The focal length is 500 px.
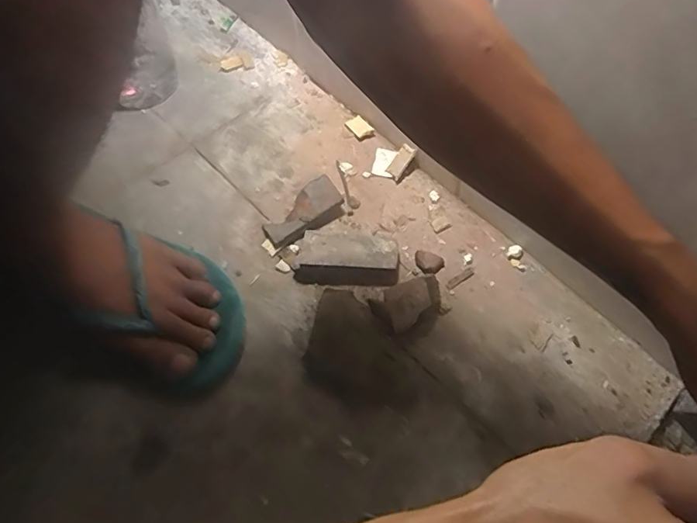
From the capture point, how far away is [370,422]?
0.398 meters

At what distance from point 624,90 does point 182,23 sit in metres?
0.581

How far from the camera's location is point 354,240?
0.455 m

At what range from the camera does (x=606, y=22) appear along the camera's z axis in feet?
0.847

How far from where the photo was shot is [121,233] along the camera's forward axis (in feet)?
1.465

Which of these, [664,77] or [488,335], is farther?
[488,335]

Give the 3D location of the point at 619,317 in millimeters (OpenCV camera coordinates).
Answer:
(236, 48, 424)

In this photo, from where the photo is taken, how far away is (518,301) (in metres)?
0.439

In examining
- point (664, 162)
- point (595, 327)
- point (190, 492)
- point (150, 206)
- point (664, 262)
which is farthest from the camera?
point (150, 206)

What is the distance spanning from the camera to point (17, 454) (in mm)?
414

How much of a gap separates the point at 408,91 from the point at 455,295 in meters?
0.234

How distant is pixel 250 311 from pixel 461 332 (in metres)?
0.186

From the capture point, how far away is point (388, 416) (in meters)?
0.399

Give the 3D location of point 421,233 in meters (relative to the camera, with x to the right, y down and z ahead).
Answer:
(0.071, -0.027, 0.476)

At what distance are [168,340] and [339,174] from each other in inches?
9.03

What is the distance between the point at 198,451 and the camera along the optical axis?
39.3 cm

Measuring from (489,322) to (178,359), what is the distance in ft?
0.849

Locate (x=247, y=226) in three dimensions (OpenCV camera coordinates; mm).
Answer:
(-99, -36, 495)

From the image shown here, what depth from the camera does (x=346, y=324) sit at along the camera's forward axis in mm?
419

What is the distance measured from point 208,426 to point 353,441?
4.53 inches

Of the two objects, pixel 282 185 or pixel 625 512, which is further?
pixel 282 185

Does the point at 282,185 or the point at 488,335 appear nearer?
the point at 488,335

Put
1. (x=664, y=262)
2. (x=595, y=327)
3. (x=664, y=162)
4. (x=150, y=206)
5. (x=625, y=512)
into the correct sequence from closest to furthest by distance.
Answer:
(x=625, y=512)
(x=664, y=262)
(x=664, y=162)
(x=595, y=327)
(x=150, y=206)
